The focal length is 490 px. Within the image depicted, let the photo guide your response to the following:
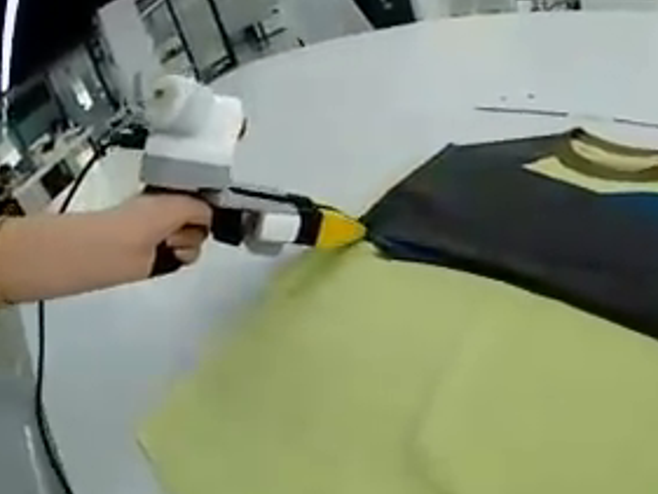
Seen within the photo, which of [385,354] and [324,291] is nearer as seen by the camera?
[385,354]

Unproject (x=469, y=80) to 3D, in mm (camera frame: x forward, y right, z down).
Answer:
(672, 187, -248)

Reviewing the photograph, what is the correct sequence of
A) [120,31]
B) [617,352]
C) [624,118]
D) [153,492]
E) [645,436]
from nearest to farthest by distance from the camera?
[645,436], [617,352], [153,492], [624,118], [120,31]

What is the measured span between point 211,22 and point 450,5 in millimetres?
4696

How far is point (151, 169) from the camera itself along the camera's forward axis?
318 mm

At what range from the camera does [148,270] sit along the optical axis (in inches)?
13.50

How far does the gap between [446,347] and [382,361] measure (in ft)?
0.127

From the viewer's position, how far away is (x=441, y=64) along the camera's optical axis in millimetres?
803

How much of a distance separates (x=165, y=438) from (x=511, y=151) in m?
0.379

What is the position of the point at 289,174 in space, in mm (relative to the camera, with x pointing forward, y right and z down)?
(608, -52, -89)

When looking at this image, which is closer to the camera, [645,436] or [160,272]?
[645,436]

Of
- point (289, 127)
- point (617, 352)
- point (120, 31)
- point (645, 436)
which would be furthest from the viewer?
point (120, 31)

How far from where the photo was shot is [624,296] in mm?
236

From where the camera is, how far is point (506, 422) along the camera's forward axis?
212mm

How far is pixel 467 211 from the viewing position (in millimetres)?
369

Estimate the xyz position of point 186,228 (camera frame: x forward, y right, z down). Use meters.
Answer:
(0.351, -0.105, -0.016)

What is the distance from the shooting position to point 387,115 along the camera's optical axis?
655 millimetres

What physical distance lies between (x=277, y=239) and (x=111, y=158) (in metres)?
1.491

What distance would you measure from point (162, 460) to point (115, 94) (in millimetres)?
6361

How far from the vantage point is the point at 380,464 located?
0.225 meters

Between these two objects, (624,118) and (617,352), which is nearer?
(617,352)

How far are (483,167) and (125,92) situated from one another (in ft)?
20.309

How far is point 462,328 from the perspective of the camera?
0.905 ft
